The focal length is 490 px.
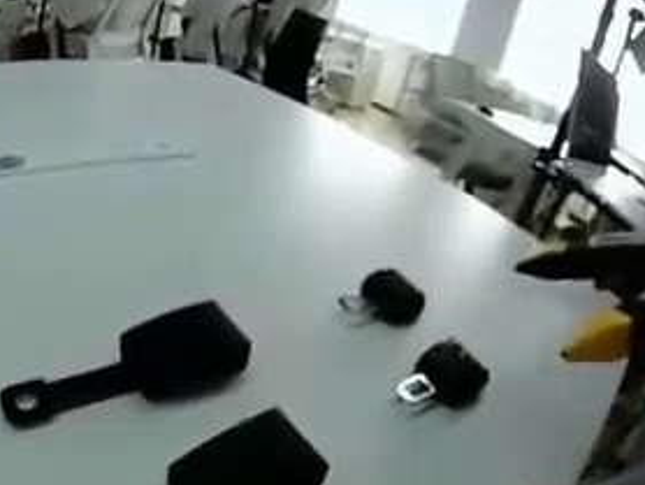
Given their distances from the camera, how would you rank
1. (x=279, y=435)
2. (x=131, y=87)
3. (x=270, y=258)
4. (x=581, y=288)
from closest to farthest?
(x=279, y=435) < (x=270, y=258) < (x=581, y=288) < (x=131, y=87)

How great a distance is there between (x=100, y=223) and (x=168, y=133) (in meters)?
0.284

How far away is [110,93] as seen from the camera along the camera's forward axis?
2.530ft

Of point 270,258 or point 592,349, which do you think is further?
point 270,258

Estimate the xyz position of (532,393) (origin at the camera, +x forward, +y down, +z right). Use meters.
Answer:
(0.417, 0.135, 0.202)

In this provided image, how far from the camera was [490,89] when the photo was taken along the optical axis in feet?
11.838

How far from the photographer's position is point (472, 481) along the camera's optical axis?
30.4cm

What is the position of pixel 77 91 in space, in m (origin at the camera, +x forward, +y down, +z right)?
(0.737, -0.266, -0.407)

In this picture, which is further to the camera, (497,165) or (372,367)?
(497,165)

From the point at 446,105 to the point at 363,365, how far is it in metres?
2.845

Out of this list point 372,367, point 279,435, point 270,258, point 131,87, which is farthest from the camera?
point 131,87

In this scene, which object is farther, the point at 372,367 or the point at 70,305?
the point at 372,367

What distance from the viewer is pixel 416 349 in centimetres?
41.7

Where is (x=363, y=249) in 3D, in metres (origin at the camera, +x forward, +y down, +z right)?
(0.543, 0.008, 0.045)

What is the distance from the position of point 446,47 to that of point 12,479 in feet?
17.073

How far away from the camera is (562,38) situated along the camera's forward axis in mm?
4005

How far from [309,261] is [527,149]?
2537 mm

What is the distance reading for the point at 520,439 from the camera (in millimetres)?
357

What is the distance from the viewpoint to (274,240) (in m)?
0.499

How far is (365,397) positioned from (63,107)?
2.023 feet

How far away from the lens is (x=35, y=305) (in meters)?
0.305

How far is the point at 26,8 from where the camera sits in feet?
7.559

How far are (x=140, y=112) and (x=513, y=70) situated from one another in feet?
14.731
